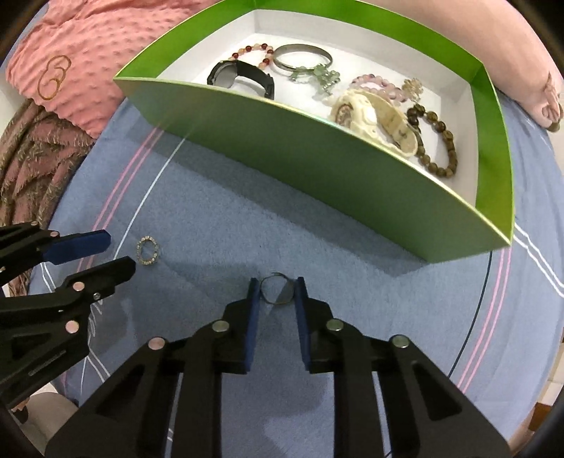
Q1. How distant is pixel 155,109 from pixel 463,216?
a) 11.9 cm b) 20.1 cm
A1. b)

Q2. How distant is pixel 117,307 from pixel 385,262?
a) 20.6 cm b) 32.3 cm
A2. a)

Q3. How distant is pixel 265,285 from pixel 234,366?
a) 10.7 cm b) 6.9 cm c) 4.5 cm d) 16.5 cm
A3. b)

